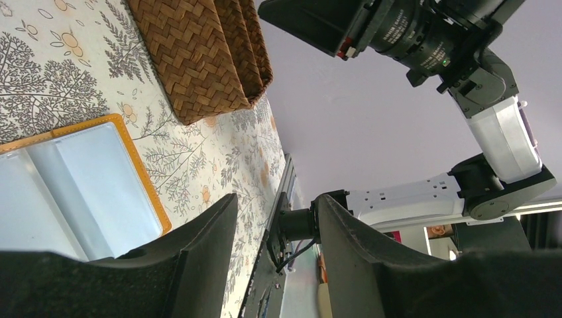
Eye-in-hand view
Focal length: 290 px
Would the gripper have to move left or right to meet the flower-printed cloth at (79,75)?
Left.
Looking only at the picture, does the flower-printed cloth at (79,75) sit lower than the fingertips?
No.
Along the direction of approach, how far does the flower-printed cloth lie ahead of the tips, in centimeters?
8.8 cm.
